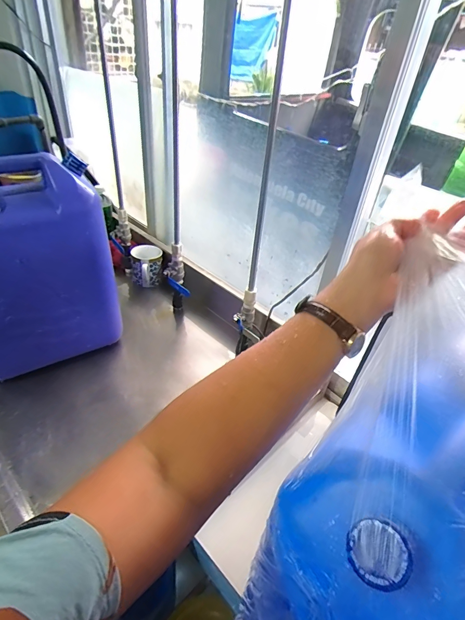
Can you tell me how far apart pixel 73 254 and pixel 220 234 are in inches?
17.79

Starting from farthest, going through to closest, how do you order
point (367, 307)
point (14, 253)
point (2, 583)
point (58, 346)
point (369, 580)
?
point (58, 346) > point (14, 253) > point (367, 307) > point (369, 580) > point (2, 583)

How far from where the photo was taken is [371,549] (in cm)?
21.4

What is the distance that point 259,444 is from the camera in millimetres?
278

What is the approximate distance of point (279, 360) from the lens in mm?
290

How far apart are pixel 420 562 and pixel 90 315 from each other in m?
0.705

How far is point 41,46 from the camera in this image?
4.483ft

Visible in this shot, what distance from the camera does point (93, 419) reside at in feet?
2.302

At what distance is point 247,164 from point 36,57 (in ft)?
3.662

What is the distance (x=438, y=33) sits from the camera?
1025 mm

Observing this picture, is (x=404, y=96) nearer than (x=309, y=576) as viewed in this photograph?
No

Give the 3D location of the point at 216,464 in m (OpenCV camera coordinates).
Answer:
(-0.012, 0.114, 0.259)

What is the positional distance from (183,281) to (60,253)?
352 mm

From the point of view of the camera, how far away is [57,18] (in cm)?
133.1

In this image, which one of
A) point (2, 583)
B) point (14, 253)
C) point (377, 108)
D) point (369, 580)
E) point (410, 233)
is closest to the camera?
point (2, 583)

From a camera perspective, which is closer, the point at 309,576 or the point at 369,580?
the point at 369,580

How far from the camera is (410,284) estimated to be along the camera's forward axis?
316 millimetres

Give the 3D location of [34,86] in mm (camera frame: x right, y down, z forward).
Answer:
(-832, -937, 1478)

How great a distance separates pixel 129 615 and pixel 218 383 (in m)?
0.926

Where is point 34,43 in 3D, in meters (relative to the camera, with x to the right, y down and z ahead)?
(-0.757, -1.018, 1.348)

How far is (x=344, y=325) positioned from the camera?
29.9 centimetres

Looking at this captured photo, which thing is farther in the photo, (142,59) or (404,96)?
(142,59)

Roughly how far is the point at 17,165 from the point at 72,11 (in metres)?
1.312
